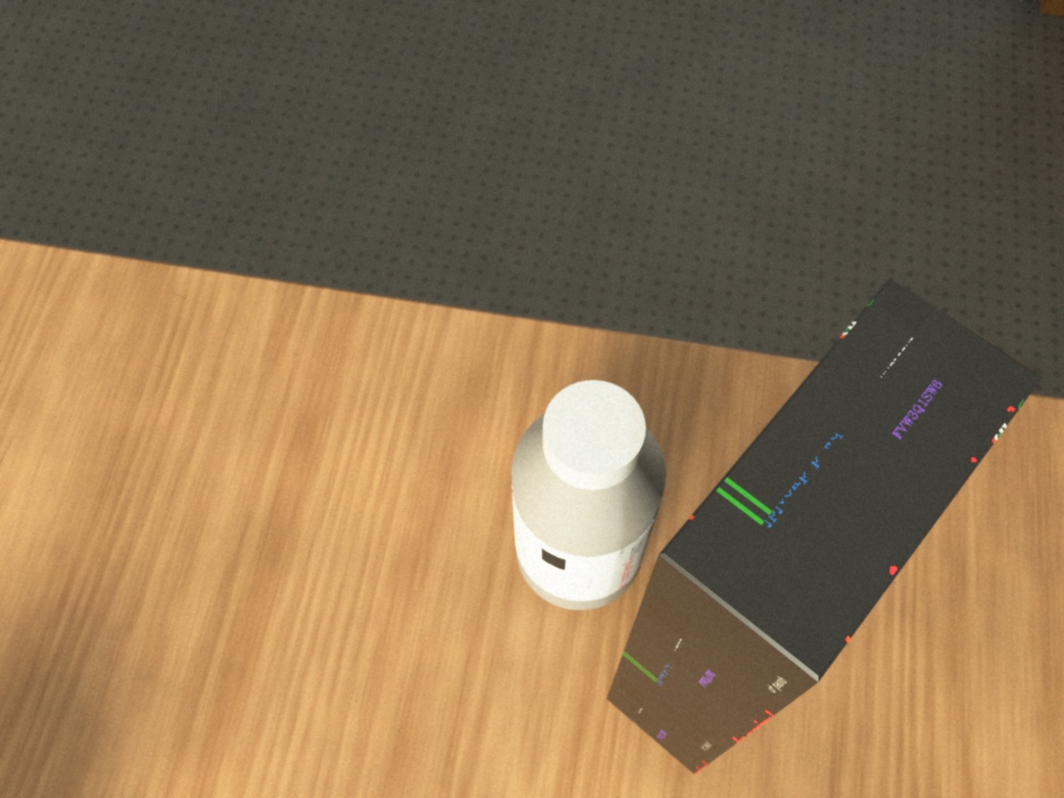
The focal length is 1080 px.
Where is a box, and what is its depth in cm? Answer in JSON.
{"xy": [812, 525], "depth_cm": 23.2}
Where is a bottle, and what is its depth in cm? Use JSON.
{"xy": [585, 496], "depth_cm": 32.6}
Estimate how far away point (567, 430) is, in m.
0.316
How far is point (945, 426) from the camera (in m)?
0.242
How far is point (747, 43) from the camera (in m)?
1.642
